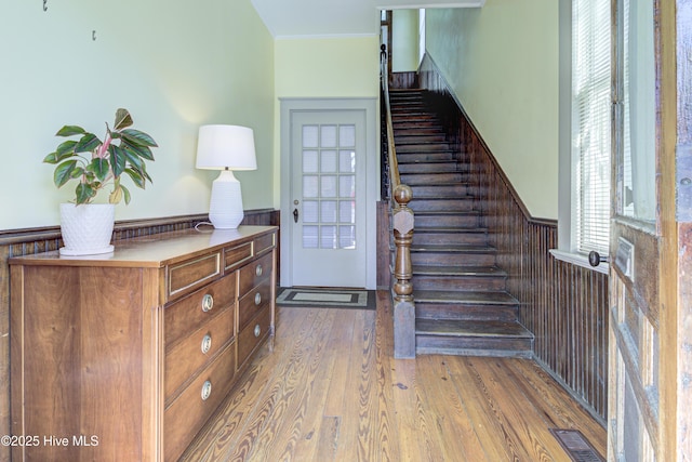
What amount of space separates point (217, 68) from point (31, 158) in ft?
5.79

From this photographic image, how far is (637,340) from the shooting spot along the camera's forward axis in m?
0.76

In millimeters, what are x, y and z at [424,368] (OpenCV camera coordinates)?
(469, 821, 2236)

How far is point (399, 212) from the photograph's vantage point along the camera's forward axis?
7.69 ft

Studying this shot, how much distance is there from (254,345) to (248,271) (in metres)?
0.50

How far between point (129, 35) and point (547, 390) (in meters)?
2.73

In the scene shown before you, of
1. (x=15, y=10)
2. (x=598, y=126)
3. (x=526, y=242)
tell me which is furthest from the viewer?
(x=526, y=242)

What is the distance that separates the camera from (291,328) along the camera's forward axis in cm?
288

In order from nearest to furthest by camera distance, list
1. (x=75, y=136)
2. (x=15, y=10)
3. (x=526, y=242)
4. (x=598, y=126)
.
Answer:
(x=15, y=10), (x=75, y=136), (x=598, y=126), (x=526, y=242)

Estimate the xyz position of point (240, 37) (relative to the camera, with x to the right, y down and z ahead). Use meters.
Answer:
(-0.90, -1.65, 3.18)

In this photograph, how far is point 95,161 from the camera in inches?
46.3

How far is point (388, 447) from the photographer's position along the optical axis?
1.50 metres

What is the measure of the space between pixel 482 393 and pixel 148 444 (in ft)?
5.05

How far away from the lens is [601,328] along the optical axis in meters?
1.68

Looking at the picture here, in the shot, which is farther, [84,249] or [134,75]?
[134,75]

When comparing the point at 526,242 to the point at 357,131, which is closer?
the point at 526,242

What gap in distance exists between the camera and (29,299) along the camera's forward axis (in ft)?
3.81

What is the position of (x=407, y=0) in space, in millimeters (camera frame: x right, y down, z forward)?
(556, -2097, 3404)

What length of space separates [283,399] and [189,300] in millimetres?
789

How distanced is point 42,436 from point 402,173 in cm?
349

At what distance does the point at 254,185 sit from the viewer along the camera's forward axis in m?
3.66

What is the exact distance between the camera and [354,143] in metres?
4.34
